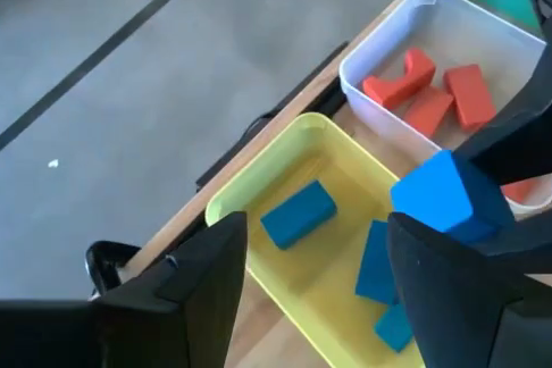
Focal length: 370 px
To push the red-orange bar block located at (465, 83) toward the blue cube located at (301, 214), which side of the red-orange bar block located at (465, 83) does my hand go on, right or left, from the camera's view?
Right
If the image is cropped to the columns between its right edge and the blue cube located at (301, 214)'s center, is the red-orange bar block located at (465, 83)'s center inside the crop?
Yes
